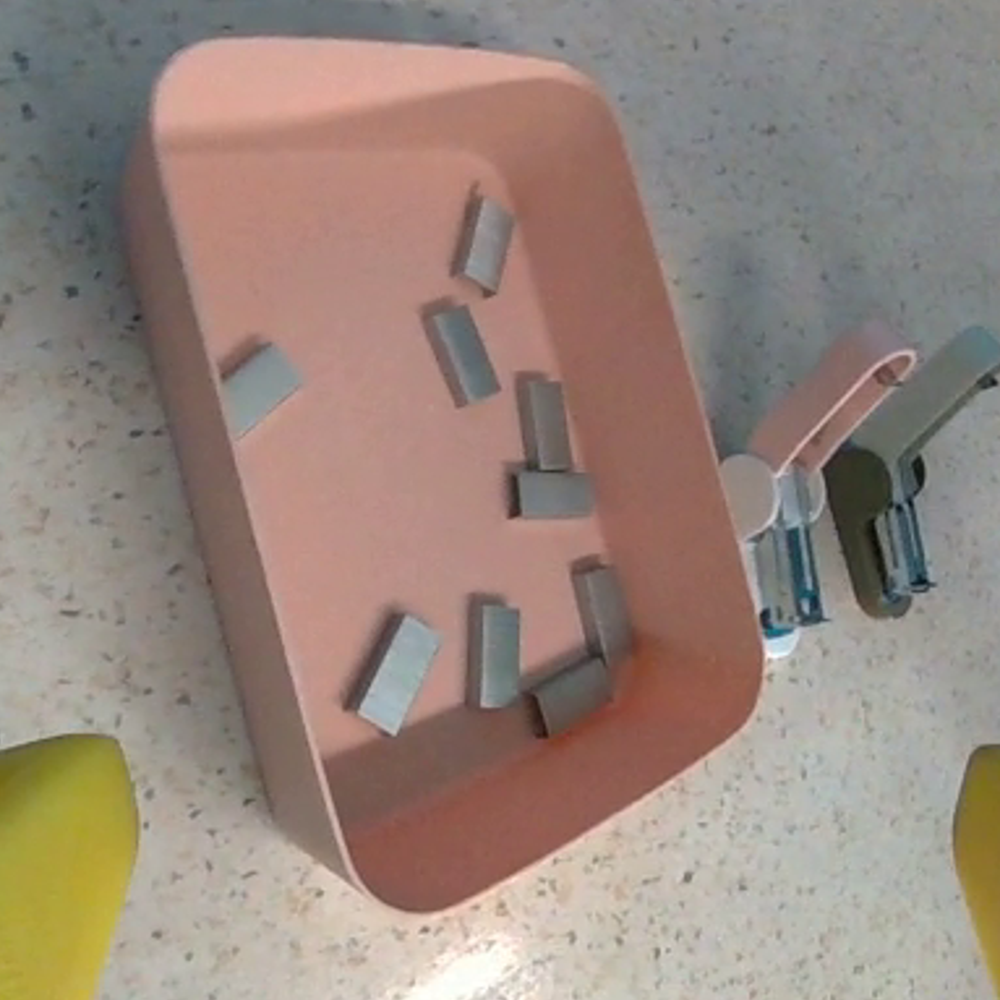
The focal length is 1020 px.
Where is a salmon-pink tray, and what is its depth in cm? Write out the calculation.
Location: (207, 484)
Edge pixels: (340, 42), (548, 854)
Apparent size = √((548 − 340)² + (854 − 42)²) = 838 px
True size ≈ 18.2 cm
Distance from the camera = focal length × true size ÷ apparent size = 1020 × 18.2 ÷ 838 = 22.2 cm
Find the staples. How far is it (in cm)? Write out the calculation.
Location: (468, 348)
Edge pixels: (441, 309), (480, 397)
Apparent size = √((480 − 441)² + (397 − 309)²) = 96 px
True size ≈ 2.6 cm
Distance from the camera = focal length × true size ÷ apparent size = 1020 × 2.6 ÷ 96 = 27.6 cm
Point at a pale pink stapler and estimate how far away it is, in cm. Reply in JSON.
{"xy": [815, 450], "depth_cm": 32.6}
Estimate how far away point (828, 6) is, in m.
0.445
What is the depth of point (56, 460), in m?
0.209
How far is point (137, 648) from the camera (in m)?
0.212
